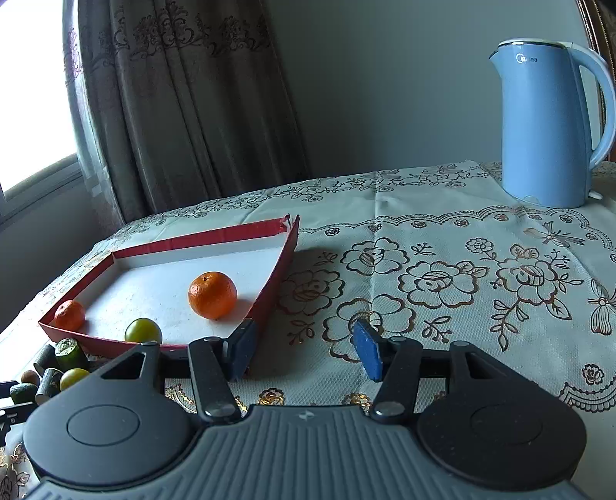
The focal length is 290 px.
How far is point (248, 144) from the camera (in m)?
1.099
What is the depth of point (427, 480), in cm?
3.5
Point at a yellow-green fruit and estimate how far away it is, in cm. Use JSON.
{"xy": [142, 330], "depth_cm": 20.4}
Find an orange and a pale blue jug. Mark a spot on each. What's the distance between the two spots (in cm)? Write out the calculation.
Orange: pixel (212, 294), depth ≈ 23.1 cm
Pale blue jug: pixel (538, 150), depth ≈ 26.6 cm
Difference across the image ≈ 41.7 cm
Depth difference = 26.6 − 23.1 = 3.5 cm
Total distance = √(difference across the image² + depth difference²) = √(41.7² + 3.5²) = 41.8 cm
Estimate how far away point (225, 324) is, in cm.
23.6
